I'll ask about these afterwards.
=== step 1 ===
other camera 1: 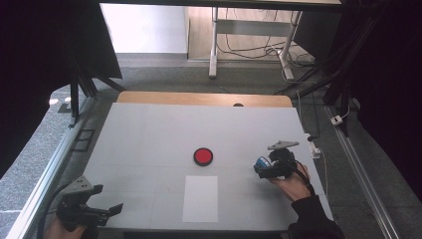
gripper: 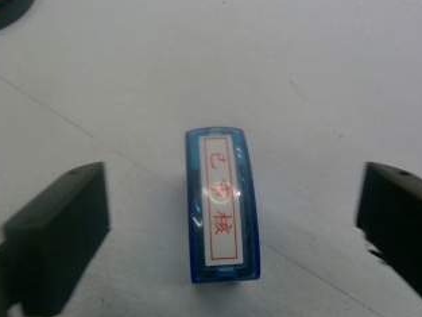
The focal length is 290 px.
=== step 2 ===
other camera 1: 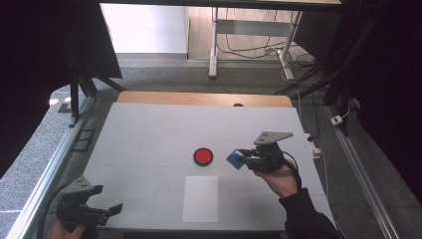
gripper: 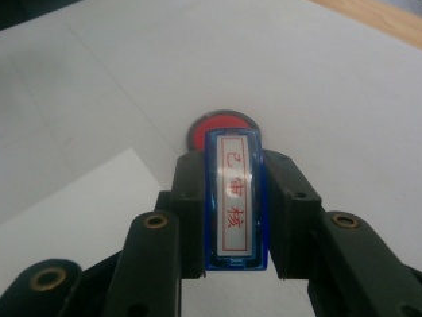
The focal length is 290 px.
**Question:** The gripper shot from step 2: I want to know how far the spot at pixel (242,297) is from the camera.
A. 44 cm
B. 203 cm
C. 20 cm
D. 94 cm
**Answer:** C. 20 cm

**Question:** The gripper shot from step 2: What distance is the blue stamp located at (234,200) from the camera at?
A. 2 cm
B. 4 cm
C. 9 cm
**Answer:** C. 9 cm

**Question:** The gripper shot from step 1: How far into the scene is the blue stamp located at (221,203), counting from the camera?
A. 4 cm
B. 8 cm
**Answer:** B. 8 cm

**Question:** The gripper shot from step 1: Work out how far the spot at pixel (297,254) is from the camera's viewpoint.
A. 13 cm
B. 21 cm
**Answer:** A. 13 cm

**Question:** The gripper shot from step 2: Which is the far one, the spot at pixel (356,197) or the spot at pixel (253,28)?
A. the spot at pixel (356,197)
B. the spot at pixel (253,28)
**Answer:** B. the spot at pixel (253,28)

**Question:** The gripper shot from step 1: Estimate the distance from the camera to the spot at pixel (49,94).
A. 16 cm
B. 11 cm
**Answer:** A. 16 cm

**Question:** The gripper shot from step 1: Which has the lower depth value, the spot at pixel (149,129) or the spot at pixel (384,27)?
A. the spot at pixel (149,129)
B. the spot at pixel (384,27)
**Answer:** A. the spot at pixel (149,129)

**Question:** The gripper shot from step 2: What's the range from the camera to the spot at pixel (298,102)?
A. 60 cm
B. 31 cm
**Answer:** B. 31 cm

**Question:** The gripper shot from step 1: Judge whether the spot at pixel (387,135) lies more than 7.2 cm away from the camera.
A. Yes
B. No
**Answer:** A. Yes

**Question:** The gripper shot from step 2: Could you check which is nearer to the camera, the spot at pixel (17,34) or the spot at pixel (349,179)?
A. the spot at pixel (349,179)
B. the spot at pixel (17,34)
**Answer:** A. the spot at pixel (349,179)

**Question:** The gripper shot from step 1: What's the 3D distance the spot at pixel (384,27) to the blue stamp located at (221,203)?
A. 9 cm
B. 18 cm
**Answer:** B. 18 cm

